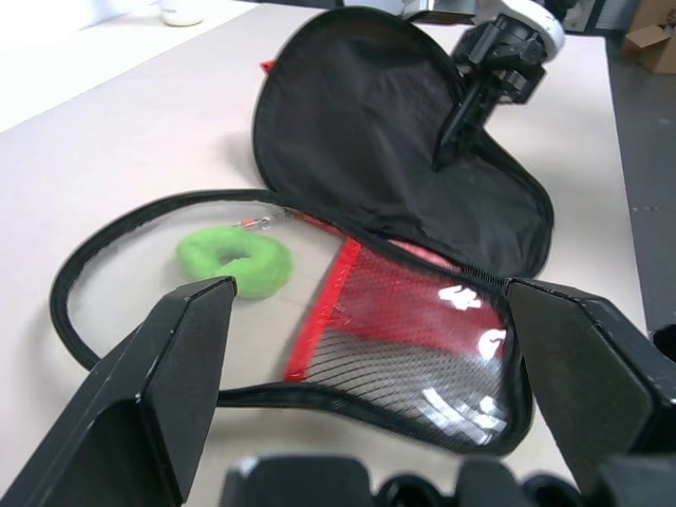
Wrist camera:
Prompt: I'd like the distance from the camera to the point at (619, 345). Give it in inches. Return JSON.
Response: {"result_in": 2.6}

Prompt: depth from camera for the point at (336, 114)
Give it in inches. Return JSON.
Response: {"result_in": 12.9}

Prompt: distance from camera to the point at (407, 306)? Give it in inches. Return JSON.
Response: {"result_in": 9.9}

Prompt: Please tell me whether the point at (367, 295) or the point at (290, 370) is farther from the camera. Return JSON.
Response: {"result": "point at (367, 295)"}

